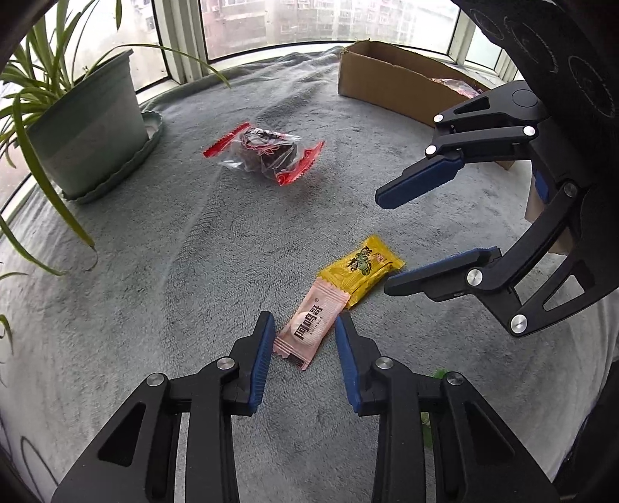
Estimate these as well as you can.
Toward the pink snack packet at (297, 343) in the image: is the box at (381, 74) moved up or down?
down
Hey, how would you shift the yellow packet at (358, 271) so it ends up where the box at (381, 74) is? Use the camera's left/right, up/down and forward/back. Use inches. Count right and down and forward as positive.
(2.2, -8.2, 2.5)
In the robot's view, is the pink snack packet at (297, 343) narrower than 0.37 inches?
nope
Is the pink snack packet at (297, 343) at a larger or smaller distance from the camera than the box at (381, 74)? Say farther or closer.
closer
